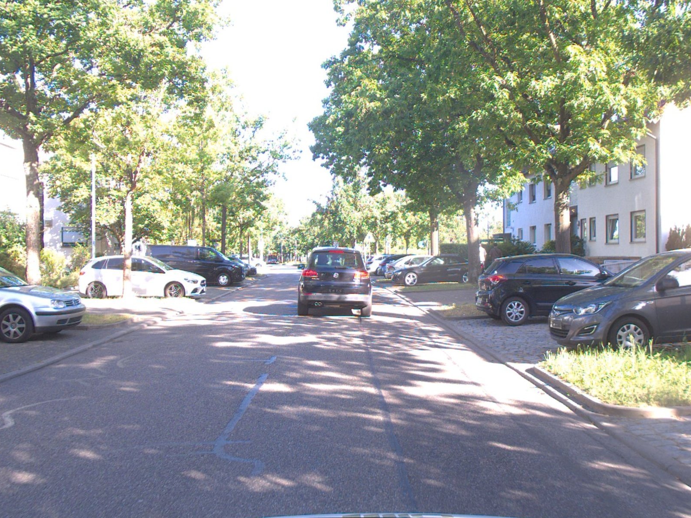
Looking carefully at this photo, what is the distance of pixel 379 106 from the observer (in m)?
21.4

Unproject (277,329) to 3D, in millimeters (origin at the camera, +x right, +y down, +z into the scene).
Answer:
(-1347, 1325, 13744)

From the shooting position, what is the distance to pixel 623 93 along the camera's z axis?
48.1 ft

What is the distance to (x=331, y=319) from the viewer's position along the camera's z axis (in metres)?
15.9

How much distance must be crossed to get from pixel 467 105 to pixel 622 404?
1518 centimetres

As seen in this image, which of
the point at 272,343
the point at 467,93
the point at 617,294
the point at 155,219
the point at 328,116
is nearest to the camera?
the point at 617,294

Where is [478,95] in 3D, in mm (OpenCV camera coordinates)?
(3828, -4477, 19958)

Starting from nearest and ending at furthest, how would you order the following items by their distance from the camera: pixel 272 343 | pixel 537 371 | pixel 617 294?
pixel 537 371 < pixel 617 294 < pixel 272 343

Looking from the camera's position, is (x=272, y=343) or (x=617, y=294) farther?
(x=272, y=343)

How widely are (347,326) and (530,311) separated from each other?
4.04 metres

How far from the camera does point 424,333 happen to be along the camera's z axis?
13640 mm

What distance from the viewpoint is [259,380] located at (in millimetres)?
8334

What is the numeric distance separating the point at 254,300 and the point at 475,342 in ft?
38.2

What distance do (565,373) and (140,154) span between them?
17.0m

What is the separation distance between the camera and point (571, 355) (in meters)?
9.29

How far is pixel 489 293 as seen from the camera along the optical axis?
15.2m

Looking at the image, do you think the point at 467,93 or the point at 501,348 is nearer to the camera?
the point at 501,348

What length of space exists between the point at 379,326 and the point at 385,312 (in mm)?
3728

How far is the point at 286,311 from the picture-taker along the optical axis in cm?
1800

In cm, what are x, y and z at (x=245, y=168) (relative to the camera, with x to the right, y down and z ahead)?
(-589, -513, 4137)

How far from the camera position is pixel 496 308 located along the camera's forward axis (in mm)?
15131

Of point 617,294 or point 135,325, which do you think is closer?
point 617,294

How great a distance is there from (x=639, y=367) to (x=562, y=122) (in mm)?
10917
